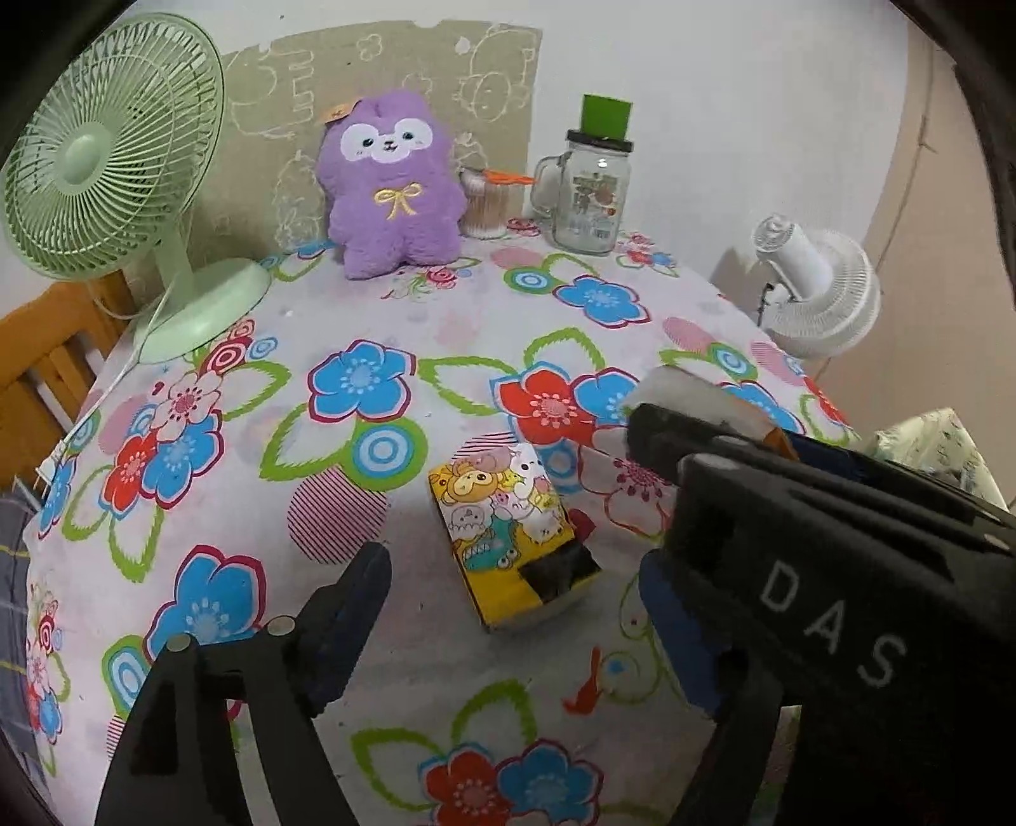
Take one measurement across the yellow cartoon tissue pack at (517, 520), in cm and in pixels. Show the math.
Actual size ≈ 5.0 cm
Edges: (453, 554), (559, 499)
Size in pixels = √((559 - 453)² + (554 - 499)²) = 119 px
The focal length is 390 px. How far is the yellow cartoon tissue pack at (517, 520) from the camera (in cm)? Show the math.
Distance from the camera = focal length · actual size / size in pixels = 390 · 5.0 / 119 = 16.4 cm
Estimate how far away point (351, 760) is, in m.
0.106
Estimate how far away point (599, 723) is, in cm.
12.6
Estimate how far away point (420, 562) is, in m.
0.167
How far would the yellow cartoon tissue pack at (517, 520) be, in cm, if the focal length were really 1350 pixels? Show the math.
Distance from the camera = focal length · actual size / size in pixels = 1350 · 5.0 / 119 = 56.7 cm
